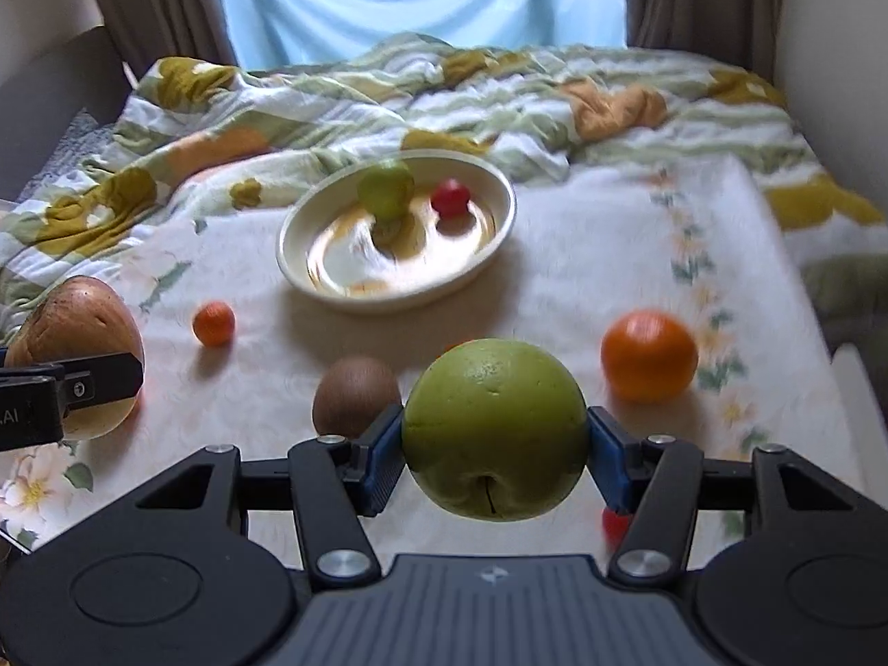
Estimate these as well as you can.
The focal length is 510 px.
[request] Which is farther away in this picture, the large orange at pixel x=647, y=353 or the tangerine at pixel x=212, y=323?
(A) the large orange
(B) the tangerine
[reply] (B)
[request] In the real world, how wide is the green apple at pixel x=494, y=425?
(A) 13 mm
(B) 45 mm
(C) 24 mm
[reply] (B)
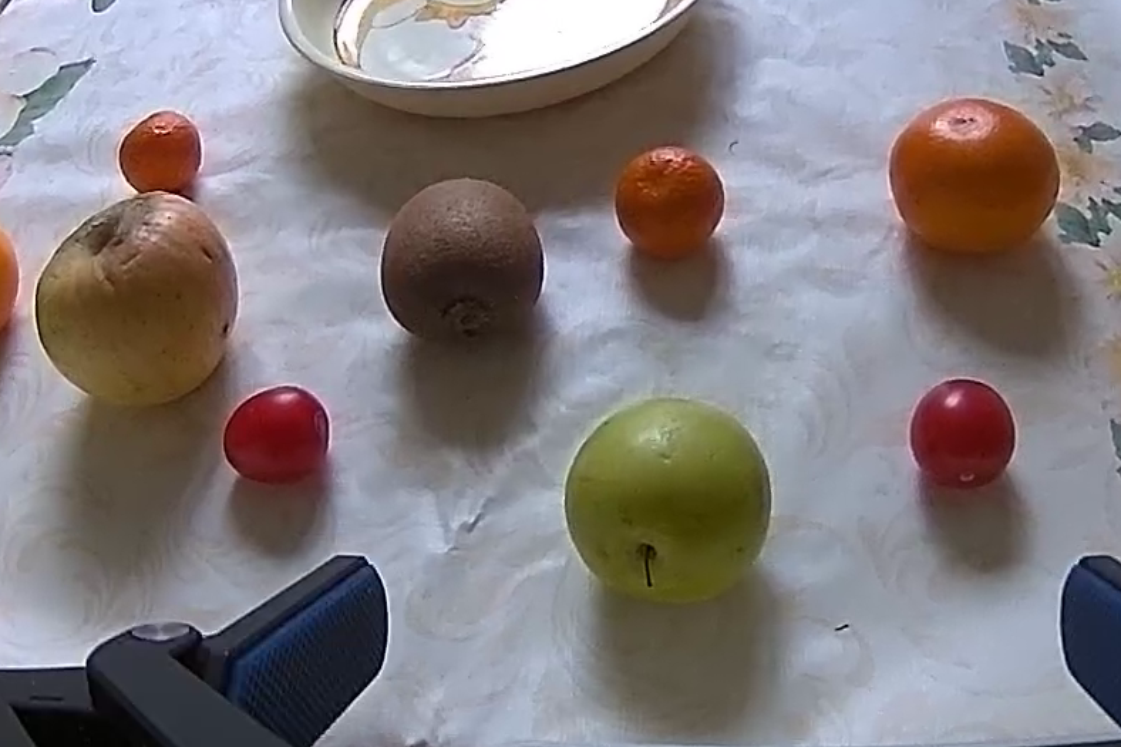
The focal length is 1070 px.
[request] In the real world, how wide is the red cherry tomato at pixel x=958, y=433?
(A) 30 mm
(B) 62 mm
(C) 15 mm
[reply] (A)
